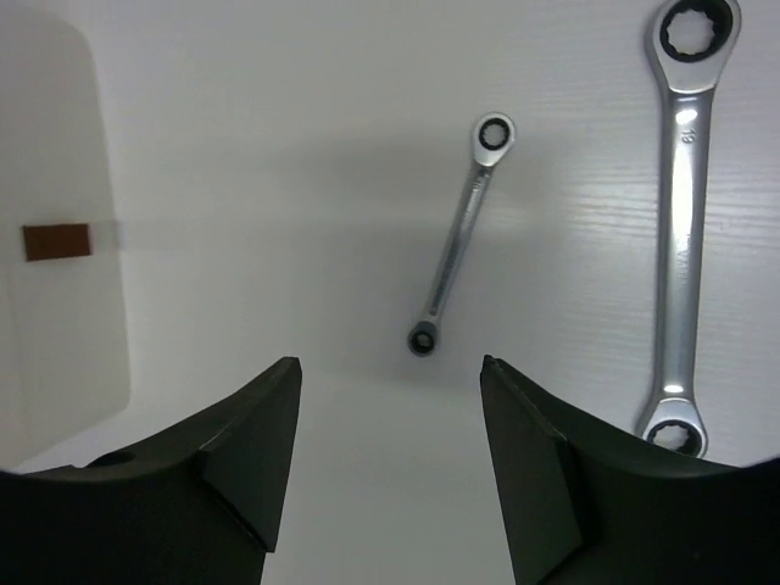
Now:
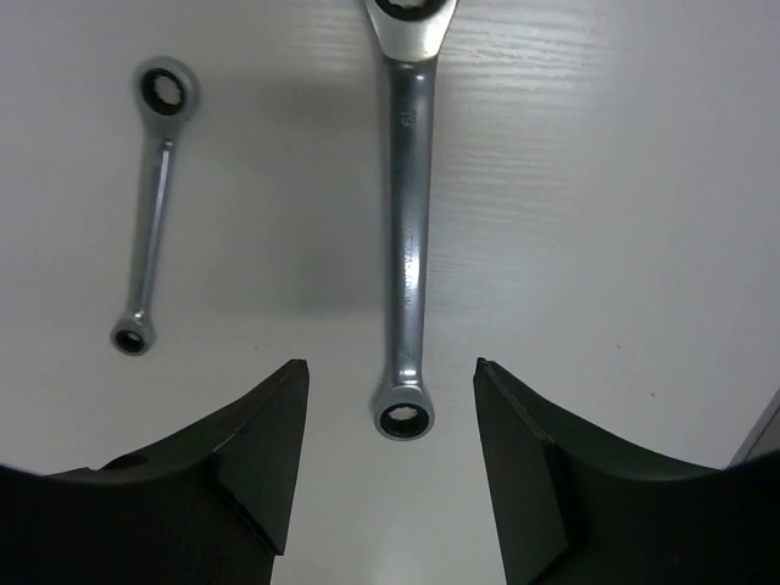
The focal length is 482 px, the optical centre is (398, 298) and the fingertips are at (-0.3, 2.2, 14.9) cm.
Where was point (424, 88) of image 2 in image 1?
[702, 114]
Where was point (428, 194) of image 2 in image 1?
[704, 201]
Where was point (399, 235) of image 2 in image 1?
[673, 237]
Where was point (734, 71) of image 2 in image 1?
out of view
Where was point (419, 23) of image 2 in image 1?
[700, 63]
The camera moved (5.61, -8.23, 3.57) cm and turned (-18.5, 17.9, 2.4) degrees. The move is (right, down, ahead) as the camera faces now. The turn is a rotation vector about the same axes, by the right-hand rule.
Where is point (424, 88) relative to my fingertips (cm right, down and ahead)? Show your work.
Match in image 1: (702, 114)
Lens distortion: small
With the camera's turn undone = (702, 114) rotated by (18.5, -17.9, -2.4) degrees = (545, -64)
Parallax in y = -64 - 88 = -152 px
Pixels from centre = -64 - 298 = -362 px
Depth = (focal length * move down - pixels from centre * move ahead) / parallax = (482 * (-8.23) - (-362) * 3.57) / (-152) = (-3966.86 - (-1292.34)) / (-152) = -2674.52 / (-152) = 17.6 cm
Right of the camera = (x - centre x) * depth / focal length = (424 - 398) * 17.6 / 482 = 0.9 cm
Down from the camera = (y - centre y) * depth / focal length = (88 - 298) * 17.6 / 482 = -7.7 cm
Offset = (right, down, depth) - fingertips = (0.9, -7.7, 17.6) - (-0.3, 2.2, 14.9) = (1.2, -9.9, 2.7) cm
Would closing now pinch that exact spot? no
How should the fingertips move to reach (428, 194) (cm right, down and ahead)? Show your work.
Match in image 1: (704, 201)
Lens distortion: small
With the camera's turn undone = (704, 201) rotated by (18.5, -17.9, -2.4) degrees = (538, 37)
Parallax in y = 37 - 194 = -157 px
Pixels from centre = 37 - 298 = -261 px
Depth = (focal length * move down - pixels from centre * move ahead) / parallax = (482 * (-8.23) - (-261) * 3.57) / (-157) = (-3966.86 - (-931.77)) / (-157) = -3035.09 / (-157) = 19.3 cm
Right of the camera = (x - centre x) * depth / focal length = (428 - 398) * 19.3 / 482 = 1.2 cm
Down from the camera = (y - centre y) * depth / focal length = (194 - 298) * 19.3 / 482 = -4.2 cm
Offset = (right, down, depth) - fingertips = (1.2, -4.2, 19.3) - (-0.3, 2.2, 14.9) = (1.5, -6.4, 4.4) cm
Would closing now pinch that exact spot? no
